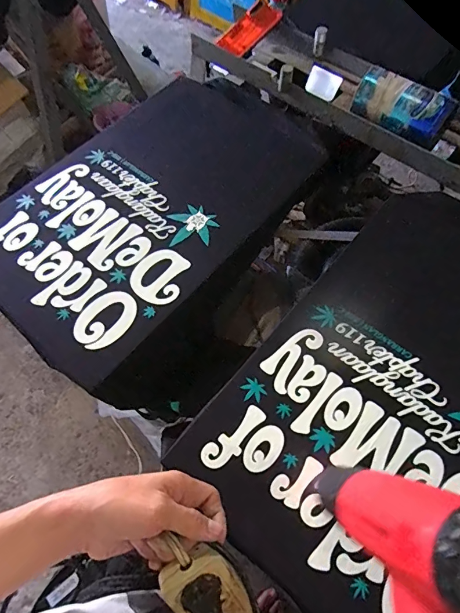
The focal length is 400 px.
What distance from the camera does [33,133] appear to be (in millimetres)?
1839

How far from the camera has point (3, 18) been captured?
1489 mm

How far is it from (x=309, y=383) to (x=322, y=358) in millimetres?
43

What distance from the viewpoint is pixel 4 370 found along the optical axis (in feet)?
4.988

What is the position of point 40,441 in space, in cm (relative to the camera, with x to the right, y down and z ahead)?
(-65.5, 46.6, 140.3)

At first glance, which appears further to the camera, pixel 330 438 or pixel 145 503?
pixel 330 438

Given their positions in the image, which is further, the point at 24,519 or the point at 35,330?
the point at 35,330

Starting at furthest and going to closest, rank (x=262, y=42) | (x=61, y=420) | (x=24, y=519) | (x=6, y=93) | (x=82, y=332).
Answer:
1. (x=6, y=93)
2. (x=61, y=420)
3. (x=262, y=42)
4. (x=82, y=332)
5. (x=24, y=519)

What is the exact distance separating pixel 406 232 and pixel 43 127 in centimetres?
176.4

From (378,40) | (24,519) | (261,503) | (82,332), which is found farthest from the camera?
(378,40)

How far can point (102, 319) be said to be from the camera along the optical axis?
25.11 inches

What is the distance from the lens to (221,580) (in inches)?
13.94

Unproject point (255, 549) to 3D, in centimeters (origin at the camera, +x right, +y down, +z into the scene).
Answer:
(3.1, 29.5, 48.9)

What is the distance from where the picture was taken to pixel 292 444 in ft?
1.768

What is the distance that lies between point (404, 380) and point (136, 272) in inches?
17.76

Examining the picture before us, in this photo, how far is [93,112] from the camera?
2.054 meters

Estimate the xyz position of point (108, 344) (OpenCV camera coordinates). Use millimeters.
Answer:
(-188, 59, 622)

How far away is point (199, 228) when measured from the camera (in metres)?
0.715

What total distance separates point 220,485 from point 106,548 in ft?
0.644

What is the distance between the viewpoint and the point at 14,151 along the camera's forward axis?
1.668m

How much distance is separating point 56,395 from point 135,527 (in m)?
1.272

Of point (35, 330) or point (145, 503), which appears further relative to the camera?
point (35, 330)

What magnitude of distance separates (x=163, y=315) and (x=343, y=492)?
377 millimetres
